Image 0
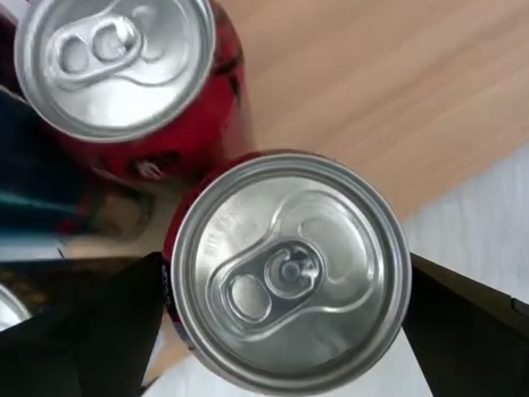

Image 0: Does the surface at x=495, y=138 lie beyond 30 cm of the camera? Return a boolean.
false

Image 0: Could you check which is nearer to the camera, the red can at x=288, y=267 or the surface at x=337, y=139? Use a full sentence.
From the camera's viewpoint, the closer of the red can at x=288, y=267 and the surface at x=337, y=139 is the red can at x=288, y=267.

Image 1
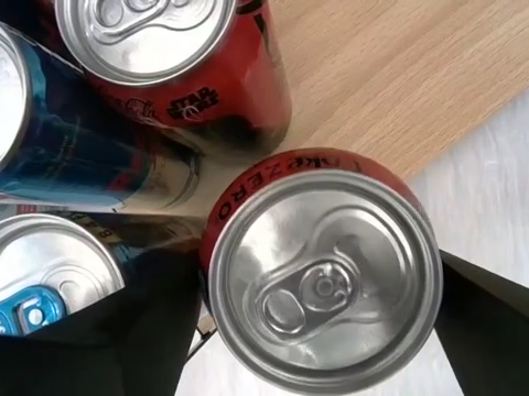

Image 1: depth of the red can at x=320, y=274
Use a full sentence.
As far as I can tell, the red can at x=320, y=274 is 8.2 cm from the camera.

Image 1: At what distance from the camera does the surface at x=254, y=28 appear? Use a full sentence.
From where the picture was taken, the surface at x=254, y=28 is about 10.4 cm away.

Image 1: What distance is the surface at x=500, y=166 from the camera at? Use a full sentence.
Relative to the camera, the surface at x=500, y=166 sits at a depth of 23.7 cm.

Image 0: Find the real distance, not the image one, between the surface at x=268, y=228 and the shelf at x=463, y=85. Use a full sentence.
The vector from the surface at x=268, y=228 to the shelf at x=463, y=85 has a length of 18.6 cm.

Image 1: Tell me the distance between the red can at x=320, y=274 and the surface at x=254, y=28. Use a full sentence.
Between the red can at x=320, y=274 and the surface at x=254, y=28, the distance is 7.3 cm.

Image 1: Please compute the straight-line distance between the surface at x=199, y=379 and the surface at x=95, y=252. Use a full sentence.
A string stretched from the surface at x=199, y=379 to the surface at x=95, y=252 would measure 21.4 cm.

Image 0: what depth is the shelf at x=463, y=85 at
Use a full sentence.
As far as I can tell, the shelf at x=463, y=85 is 21.6 cm from the camera.

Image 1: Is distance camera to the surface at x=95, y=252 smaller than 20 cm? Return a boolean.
true

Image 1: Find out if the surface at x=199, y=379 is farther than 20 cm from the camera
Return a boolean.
true

